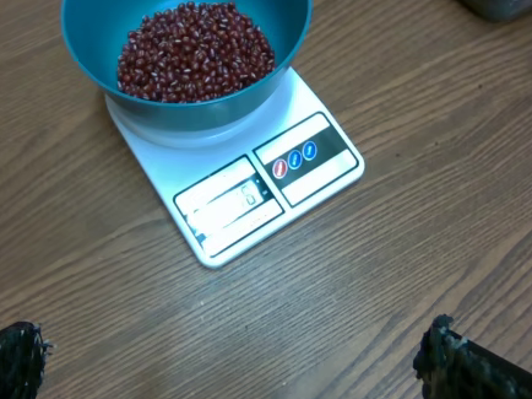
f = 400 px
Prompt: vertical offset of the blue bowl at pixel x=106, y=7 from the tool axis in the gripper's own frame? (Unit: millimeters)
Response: Move the gripper 74 mm up.

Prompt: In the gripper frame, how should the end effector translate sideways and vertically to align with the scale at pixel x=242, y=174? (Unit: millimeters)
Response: You'd move 4 mm to the right and 43 mm down.

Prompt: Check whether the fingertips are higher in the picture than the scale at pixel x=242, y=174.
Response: No.

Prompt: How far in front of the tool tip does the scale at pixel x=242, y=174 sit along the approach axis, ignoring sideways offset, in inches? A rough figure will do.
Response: The scale at pixel x=242, y=174: 9 in.

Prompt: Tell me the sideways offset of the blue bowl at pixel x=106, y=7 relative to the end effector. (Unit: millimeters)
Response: Probably 99 mm to the left.

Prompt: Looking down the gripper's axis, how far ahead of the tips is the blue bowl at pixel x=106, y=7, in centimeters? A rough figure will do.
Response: Roughly 26 cm ahead of the tips.

